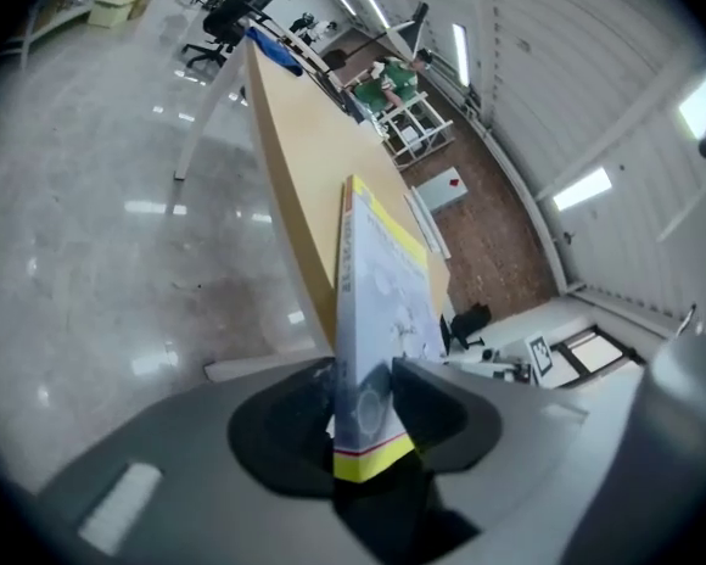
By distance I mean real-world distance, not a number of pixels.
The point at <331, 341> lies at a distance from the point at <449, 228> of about 3.96 m.
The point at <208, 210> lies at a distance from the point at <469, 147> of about 4.50 m.
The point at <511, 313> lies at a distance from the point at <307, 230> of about 4.32 m.
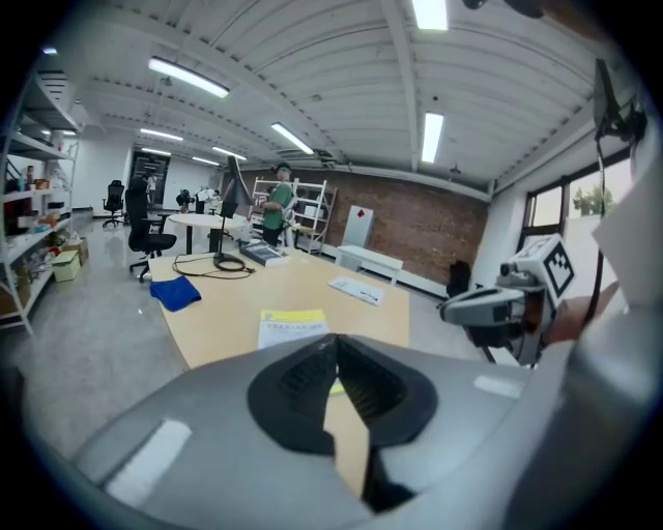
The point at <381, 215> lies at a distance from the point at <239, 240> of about 3.43 m.
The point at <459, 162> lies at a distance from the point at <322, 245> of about 3.80 m.
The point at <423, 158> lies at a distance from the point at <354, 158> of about 2.15 m.
